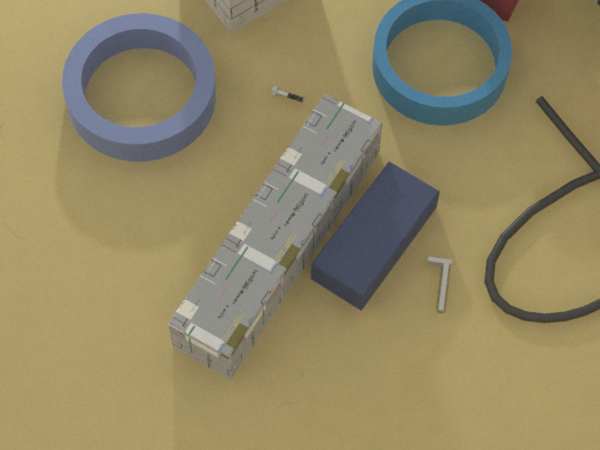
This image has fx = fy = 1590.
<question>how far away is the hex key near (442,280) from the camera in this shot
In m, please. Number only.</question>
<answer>1.009</answer>
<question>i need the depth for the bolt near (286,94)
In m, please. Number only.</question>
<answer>1.069</answer>
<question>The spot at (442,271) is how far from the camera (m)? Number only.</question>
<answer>1.013</answer>
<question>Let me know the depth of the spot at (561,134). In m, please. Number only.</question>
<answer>1.062</answer>
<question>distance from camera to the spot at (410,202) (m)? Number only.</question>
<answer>1.012</answer>
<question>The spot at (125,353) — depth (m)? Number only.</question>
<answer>0.992</answer>
